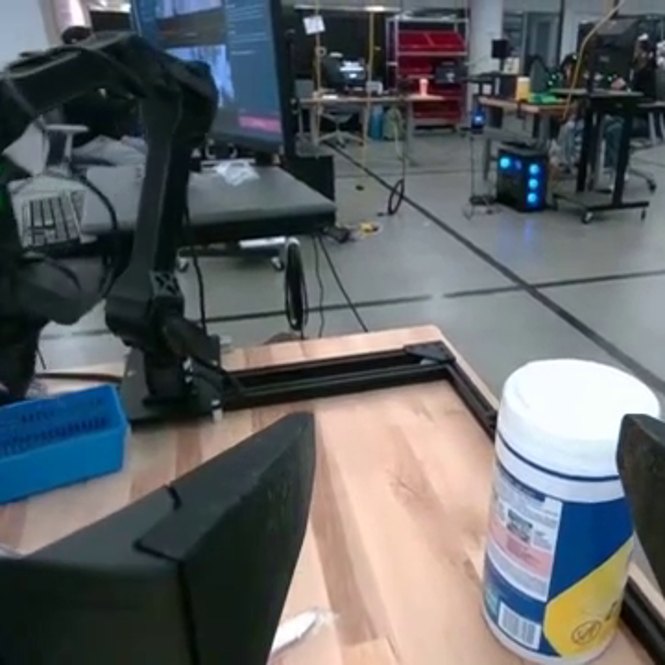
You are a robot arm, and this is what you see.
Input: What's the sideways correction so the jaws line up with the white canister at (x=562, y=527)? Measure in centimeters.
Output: Right by 8.8 centimeters.
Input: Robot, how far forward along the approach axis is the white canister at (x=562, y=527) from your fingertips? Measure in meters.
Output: About 0.228 meters.
